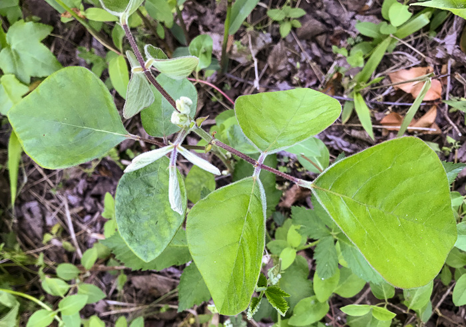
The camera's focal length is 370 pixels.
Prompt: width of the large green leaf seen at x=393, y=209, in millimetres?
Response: approx. 56 mm

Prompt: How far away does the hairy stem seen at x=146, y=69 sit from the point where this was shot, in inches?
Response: approx. 5.6 in

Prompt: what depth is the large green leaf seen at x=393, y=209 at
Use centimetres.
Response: approx. 14.5 cm

